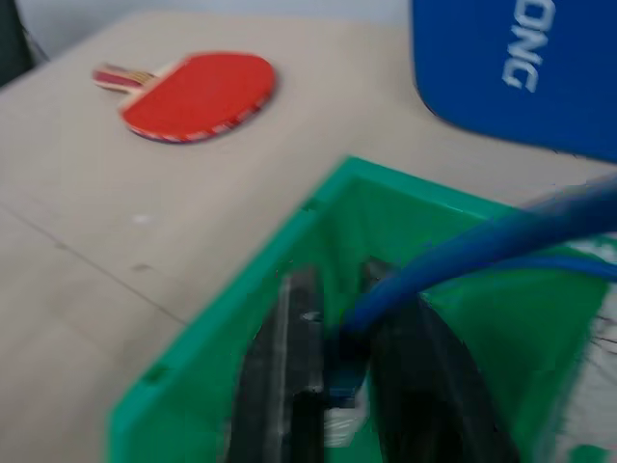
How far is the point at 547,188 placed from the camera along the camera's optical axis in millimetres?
235

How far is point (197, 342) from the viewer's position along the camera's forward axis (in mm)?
124

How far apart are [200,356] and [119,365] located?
12.9 centimetres

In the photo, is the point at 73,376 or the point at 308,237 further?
the point at 73,376

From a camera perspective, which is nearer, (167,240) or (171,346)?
(171,346)

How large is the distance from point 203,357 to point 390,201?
96 millimetres

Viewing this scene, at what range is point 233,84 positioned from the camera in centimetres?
39.2

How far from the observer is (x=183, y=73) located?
0.43 m

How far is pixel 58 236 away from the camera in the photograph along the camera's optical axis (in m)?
0.31

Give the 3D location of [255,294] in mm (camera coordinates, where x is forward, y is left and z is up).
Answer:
(137, 17, -23)

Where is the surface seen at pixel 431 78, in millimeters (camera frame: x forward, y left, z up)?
(270, -91, 109)

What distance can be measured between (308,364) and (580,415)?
0.12m

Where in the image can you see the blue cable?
[463,256]

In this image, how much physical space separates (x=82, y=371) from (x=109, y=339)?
0.074 ft

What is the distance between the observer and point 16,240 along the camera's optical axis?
1.051 feet

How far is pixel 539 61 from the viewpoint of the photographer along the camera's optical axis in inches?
8.73

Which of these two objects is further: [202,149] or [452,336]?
[202,149]

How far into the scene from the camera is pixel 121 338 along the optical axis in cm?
23.4
